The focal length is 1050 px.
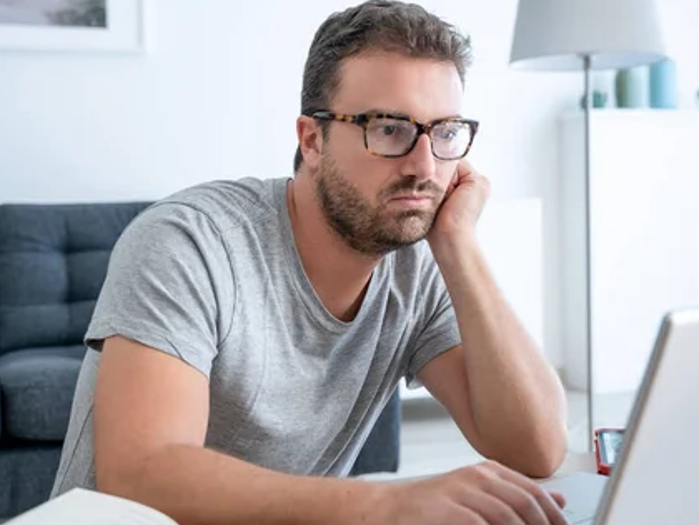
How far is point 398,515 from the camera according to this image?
2.83 ft

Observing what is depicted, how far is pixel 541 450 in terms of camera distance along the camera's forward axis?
1275 millimetres

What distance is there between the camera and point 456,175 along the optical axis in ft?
4.93

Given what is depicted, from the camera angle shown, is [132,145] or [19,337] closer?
[19,337]

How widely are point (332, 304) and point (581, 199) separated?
304cm

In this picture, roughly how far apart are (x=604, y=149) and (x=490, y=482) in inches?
141

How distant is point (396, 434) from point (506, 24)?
2053 millimetres

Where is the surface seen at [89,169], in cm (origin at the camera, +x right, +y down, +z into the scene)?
(-90, -32, 368)

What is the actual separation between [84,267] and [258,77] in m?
1.08

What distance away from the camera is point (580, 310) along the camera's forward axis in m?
4.32

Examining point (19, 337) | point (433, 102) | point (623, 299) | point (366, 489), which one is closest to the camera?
point (366, 489)

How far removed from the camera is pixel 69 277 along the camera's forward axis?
3.20 meters

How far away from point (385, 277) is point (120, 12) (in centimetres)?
255

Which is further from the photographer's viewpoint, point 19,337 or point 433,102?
point 19,337

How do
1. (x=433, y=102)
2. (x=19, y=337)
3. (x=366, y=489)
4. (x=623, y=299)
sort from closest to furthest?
(x=366, y=489) → (x=433, y=102) → (x=19, y=337) → (x=623, y=299)

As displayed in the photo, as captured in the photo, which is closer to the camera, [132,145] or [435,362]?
[435,362]

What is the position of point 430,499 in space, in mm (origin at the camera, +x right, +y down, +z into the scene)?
(65, 191, 845)

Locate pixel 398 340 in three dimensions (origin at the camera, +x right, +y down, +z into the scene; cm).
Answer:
(7, 11, 144)

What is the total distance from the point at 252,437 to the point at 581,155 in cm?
317

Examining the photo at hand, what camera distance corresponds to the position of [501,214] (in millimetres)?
3954

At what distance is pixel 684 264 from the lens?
4.41m

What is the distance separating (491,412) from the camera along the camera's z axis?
4.34 feet

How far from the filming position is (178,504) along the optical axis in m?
0.96
